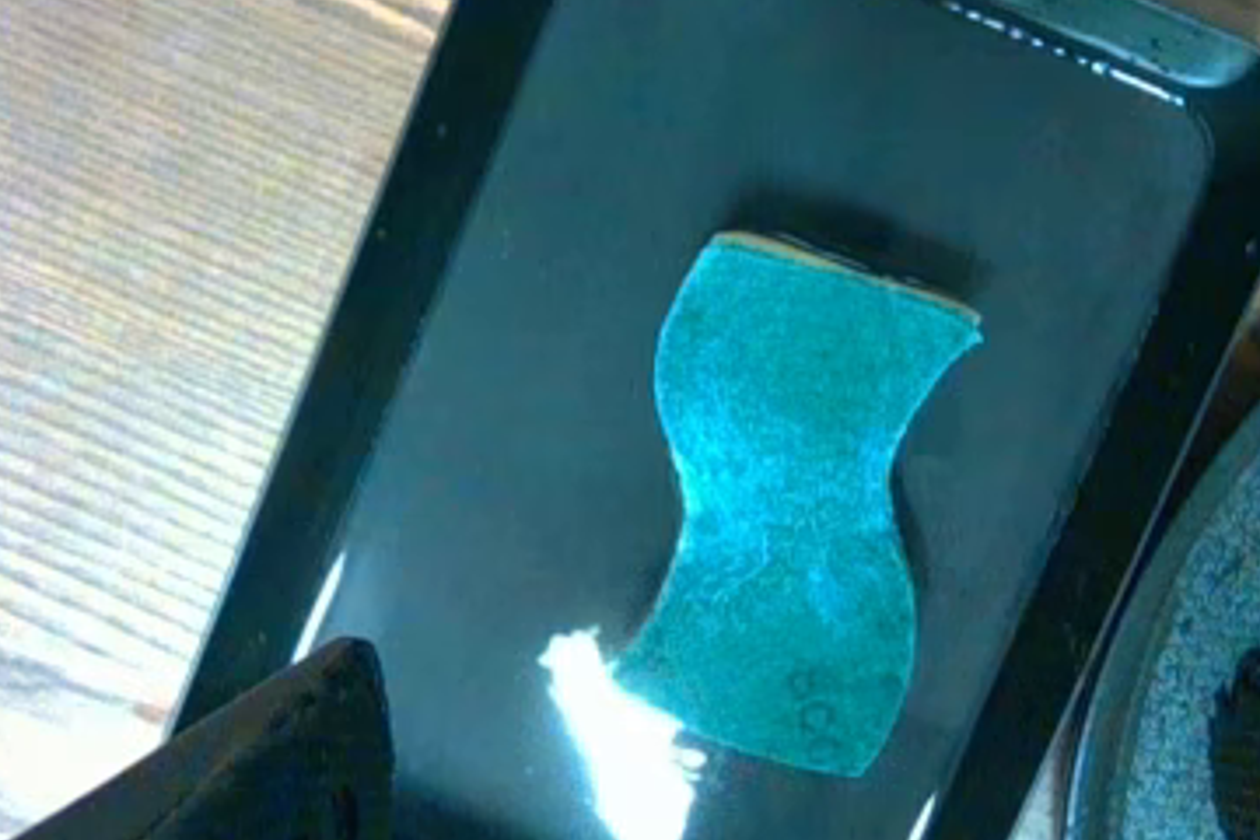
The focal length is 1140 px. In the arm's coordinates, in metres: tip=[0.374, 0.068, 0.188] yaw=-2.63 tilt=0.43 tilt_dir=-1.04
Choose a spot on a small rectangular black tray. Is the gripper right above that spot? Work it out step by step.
Small rectangular black tray: pixel (481, 302)
Where the gripper would land: (802, 432)
Offset right in the image ≈ -0.084 m
Offset up in the image ≈ 0.029 m
Image right, in the arm's axes = (cos(yaw), sin(yaw)) = (cos(-2.63), sin(-2.63)) = (-0.872, -0.490)
Image up, in the arm's axes = (-sin(yaw), cos(yaw)) = (0.490, -0.872)
Move = offset right · image right + offset up · image up = -0.084 · (-0.872, -0.490) + 0.029 · (0.490, -0.872) = (0.087, 0.016) m
New position = tip + move = (0.374, 0.068) + (0.087, 0.016) = (0.461, 0.084) m
Distance to move = √(0.087² + 0.016²) = 0.088 m
Lined up (within 0.02 m)? 0.088 ≥ 0.02, so no
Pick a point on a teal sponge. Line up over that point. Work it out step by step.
Teal sponge: pixel (785, 512)
Where the gripper would land: (802, 432)
Offset right in the image ≈ -0.004 m
Offset up in the image ≈ -0.019 m
Image right, in the arm's axes = (cos(yaw), sin(yaw)) = (cos(-2.63), sin(-2.63)) = (-0.872, -0.490)
Image up, in the arm's axes = (-sin(yaw), cos(yaw)) = (0.490, -0.872)
Move = offset right · image right + offset up · image up = -0.004 · (-0.872, -0.490) + (-0.019) · (0.490, -0.872) = (-0.006, 0.019) m
New position = tip + move = (0.374, 0.068) + (-0.006, 0.019) = (0.368, 0.087) m
Distance to move = √((-0.006)² + 0.019²) = 0.01992 m
Lined up before the move (within 0.02 m)? 0.01992 < 0.02, so yes
